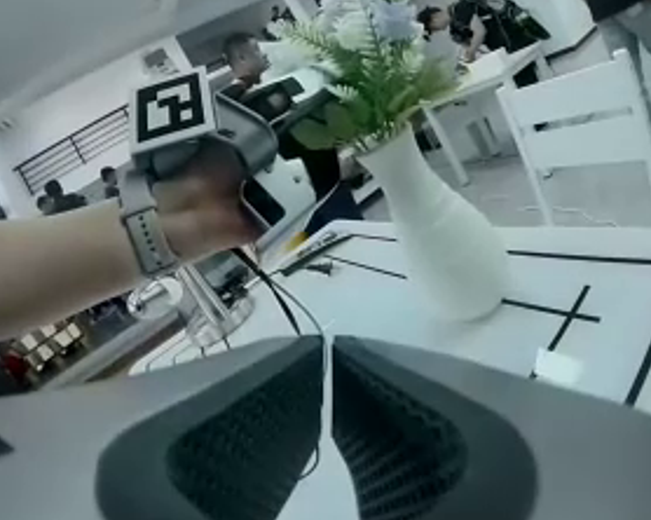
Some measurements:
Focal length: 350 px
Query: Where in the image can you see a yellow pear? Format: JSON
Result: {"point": null}
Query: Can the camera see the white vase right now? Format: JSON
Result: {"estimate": true}
